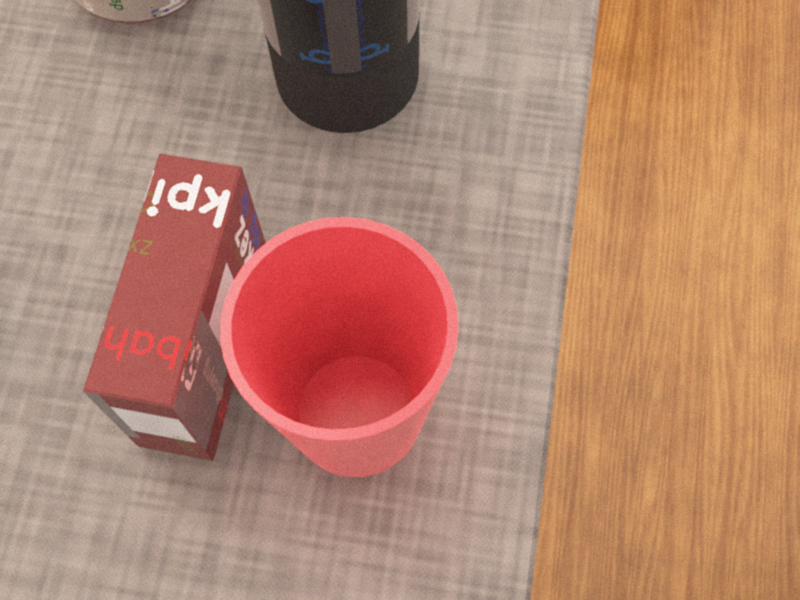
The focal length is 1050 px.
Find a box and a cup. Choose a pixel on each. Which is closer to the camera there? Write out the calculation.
Box: pixel (176, 309), depth ≈ 32.3 cm
Cup: pixel (341, 340), depth ≈ 37.3 cm
Depths: 32.3 < 37.3
Closer to the camera: box
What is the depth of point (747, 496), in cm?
123.9
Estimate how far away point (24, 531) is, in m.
0.367
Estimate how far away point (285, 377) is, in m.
0.357
